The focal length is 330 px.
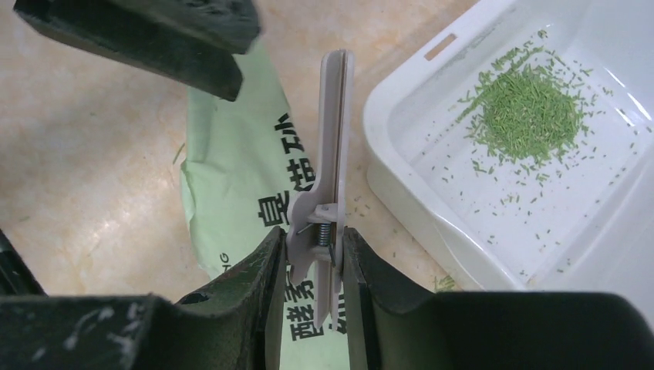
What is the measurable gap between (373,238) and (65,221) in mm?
333

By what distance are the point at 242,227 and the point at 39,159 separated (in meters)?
0.312

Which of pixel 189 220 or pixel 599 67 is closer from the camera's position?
pixel 189 220

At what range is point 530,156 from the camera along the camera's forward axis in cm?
42.2

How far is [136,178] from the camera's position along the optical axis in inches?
14.48

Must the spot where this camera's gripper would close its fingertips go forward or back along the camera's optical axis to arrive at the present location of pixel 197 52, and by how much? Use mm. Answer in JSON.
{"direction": "back", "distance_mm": 19}

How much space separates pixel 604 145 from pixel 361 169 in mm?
334

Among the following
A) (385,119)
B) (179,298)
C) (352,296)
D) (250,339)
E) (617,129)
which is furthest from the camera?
(617,129)

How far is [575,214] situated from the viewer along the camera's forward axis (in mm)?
411

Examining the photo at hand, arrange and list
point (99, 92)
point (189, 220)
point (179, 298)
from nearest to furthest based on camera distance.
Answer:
point (189, 220), point (179, 298), point (99, 92)

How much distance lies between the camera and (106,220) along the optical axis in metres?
0.354

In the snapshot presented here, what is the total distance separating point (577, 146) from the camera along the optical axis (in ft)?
1.424

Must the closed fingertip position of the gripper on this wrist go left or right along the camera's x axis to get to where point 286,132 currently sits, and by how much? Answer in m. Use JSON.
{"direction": "left", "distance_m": 0.023}

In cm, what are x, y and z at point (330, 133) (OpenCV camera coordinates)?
(0.1, -2.2, 13.6)

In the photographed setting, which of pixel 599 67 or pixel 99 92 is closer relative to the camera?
pixel 99 92

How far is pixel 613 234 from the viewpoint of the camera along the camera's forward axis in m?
0.395

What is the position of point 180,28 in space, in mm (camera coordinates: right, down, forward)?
(-37, -40, 84)

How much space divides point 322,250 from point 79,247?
32.4 cm

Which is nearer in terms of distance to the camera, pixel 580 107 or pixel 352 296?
pixel 352 296

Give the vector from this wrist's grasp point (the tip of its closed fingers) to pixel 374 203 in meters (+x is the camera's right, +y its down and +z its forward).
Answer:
(0.059, -0.002, 0.242)

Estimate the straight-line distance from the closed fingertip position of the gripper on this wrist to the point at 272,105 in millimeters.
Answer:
112

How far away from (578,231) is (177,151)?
490 mm

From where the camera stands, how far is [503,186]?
0.409m

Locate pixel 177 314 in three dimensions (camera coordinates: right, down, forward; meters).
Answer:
(-0.017, 0.014, 0.037)

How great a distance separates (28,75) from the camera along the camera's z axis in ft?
1.255

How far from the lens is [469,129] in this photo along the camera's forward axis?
42.2 cm

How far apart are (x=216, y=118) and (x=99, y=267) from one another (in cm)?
24.6
